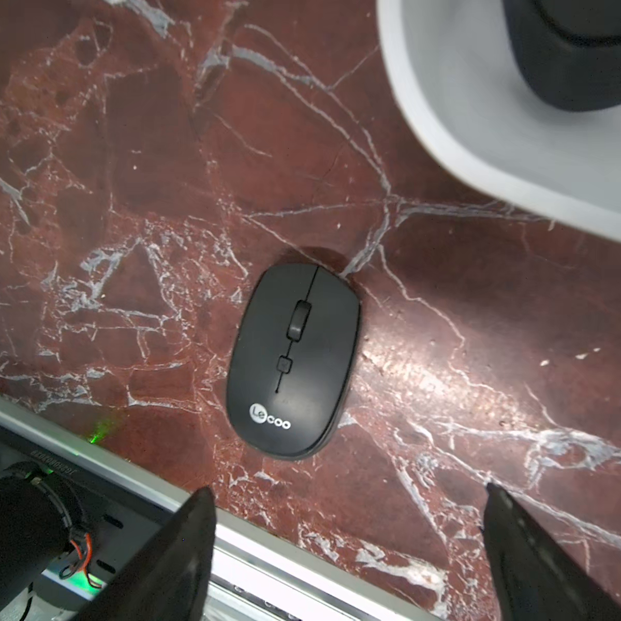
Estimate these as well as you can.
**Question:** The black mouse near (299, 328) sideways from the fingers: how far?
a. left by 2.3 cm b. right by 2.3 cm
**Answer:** a

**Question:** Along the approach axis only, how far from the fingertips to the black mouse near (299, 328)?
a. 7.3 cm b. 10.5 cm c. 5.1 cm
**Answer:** a

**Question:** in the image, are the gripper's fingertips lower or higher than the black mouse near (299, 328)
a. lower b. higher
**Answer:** a

